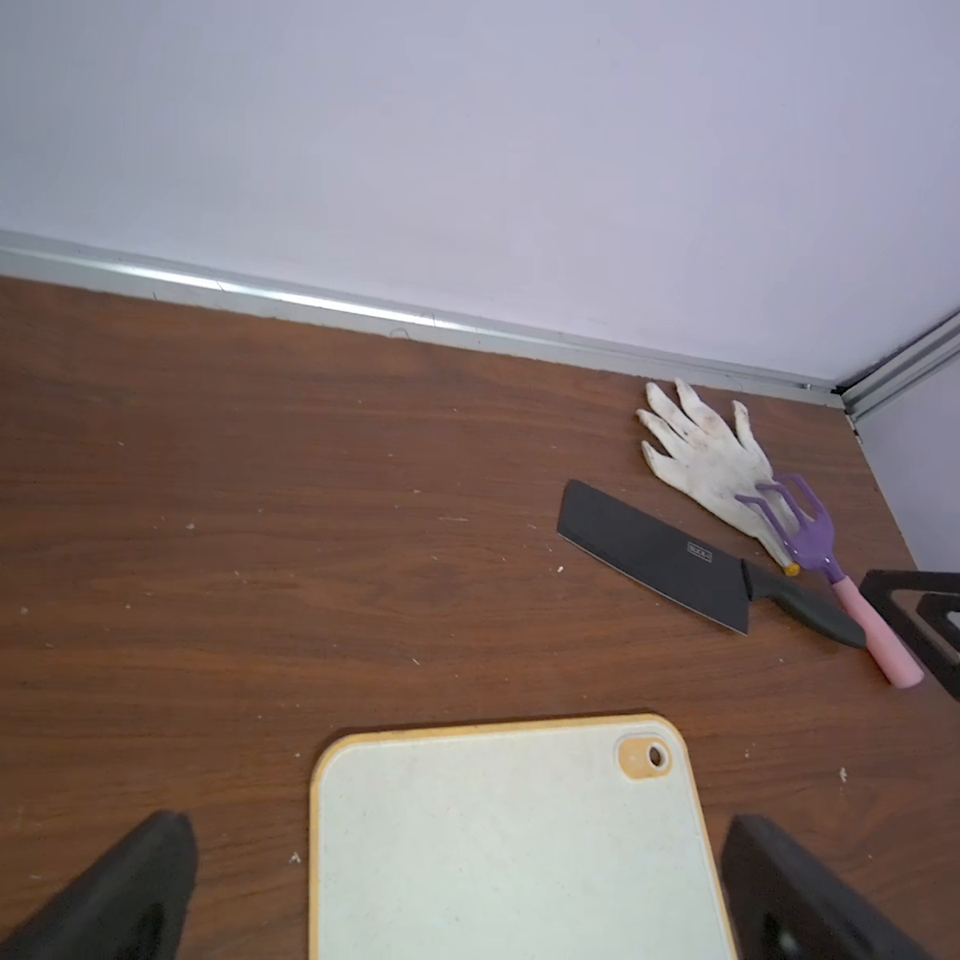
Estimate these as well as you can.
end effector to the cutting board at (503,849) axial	13.4 cm.
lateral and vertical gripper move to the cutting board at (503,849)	Right 2.7 cm, then down 21.4 cm.
